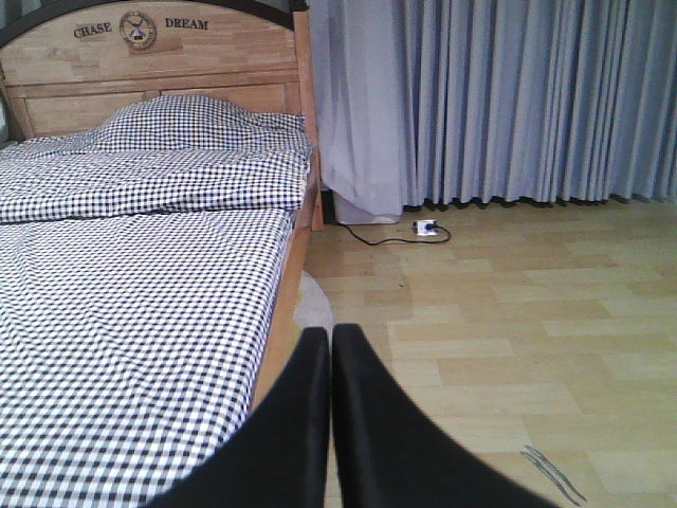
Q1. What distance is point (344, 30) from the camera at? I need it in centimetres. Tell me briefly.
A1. The distance between the lens and point (344, 30) is 229.9 cm.

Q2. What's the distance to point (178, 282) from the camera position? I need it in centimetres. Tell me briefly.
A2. The distance between the lens and point (178, 282) is 113.1 cm.

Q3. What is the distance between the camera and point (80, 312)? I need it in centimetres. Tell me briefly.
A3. The range from the camera to point (80, 312) is 103.5 cm.

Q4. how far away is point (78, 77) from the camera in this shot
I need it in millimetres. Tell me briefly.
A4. From the lens, point (78, 77) is about 2337 mm away.

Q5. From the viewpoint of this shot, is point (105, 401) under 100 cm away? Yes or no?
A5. Yes

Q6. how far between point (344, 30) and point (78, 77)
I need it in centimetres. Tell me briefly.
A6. The distance of point (344, 30) from point (78, 77) is about 118.8 cm.

